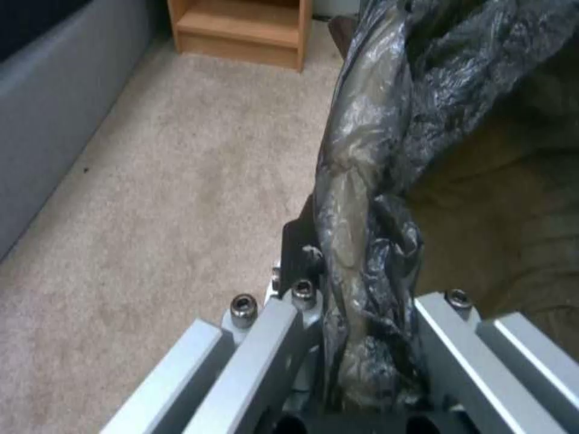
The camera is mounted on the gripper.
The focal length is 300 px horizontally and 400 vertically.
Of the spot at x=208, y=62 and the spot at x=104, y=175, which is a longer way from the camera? the spot at x=208, y=62
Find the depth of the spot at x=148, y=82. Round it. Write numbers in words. thirty-one inches
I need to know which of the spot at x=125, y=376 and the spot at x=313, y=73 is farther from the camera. the spot at x=313, y=73
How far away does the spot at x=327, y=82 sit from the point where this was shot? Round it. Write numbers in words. thirty-four inches
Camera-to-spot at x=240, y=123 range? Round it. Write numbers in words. twenty-nine inches
